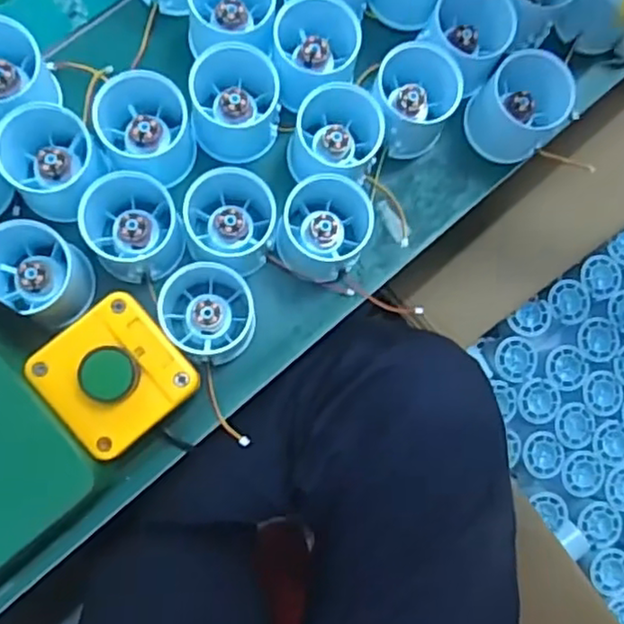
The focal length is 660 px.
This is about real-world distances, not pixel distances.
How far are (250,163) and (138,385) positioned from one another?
0.539 feet

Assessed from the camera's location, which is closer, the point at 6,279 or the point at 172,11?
the point at 6,279

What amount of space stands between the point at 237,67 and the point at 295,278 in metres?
0.14

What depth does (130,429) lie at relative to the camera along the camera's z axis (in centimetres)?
34.0

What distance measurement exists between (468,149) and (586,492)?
1.778 ft

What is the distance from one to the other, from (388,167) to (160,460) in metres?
0.23

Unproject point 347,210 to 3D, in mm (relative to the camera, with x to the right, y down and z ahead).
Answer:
(23, -65, 423)

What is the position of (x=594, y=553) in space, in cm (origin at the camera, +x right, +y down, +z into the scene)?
(34.8, 29.7, 79.4)

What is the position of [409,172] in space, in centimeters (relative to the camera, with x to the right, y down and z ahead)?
(6.5, -9.3, 44.0)

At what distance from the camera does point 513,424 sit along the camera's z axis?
795 millimetres

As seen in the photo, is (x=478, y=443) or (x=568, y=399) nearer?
(x=478, y=443)

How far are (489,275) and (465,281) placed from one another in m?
0.03

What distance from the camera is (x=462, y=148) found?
0.44 meters

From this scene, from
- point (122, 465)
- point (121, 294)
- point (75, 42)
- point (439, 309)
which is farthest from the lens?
point (439, 309)

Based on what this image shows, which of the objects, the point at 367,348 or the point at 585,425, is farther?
the point at 585,425

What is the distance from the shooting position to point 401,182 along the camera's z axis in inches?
17.11

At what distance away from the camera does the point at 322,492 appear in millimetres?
450

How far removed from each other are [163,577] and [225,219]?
33.0 centimetres

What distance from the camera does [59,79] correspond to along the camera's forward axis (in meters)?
0.42

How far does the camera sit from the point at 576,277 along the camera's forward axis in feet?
2.75

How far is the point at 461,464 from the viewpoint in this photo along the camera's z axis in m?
0.41

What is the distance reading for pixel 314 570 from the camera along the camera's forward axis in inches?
18.92

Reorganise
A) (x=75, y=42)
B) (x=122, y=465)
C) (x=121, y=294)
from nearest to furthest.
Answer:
(x=121, y=294) < (x=122, y=465) < (x=75, y=42)
